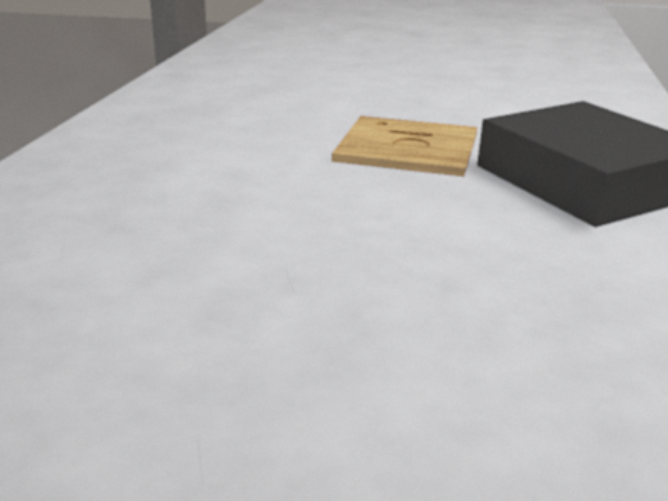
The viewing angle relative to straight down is 61°.
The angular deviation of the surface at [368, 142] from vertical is 90°.
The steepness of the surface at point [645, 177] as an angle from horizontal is 90°.
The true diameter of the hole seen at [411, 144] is 1.5 inches.
